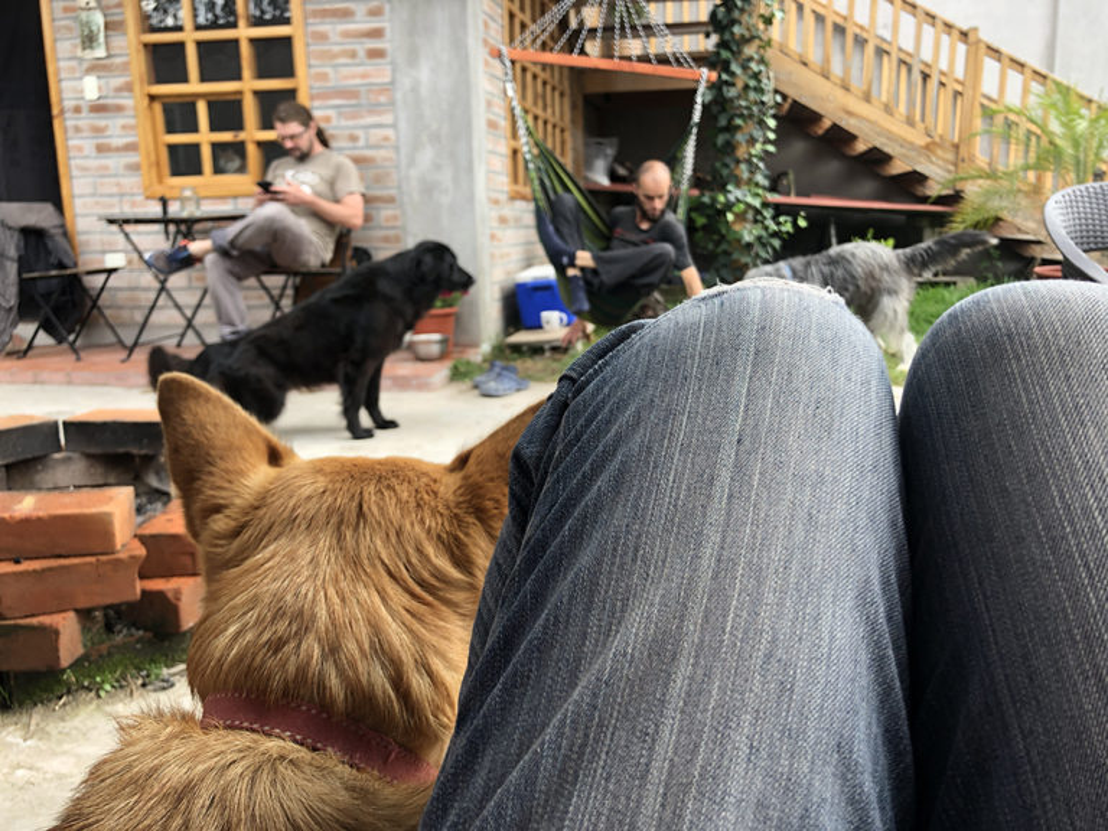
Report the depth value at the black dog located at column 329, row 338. Roughly 12 feet
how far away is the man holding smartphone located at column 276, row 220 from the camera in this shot Roughly 13 feet
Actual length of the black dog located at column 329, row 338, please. Roughly 3 feet
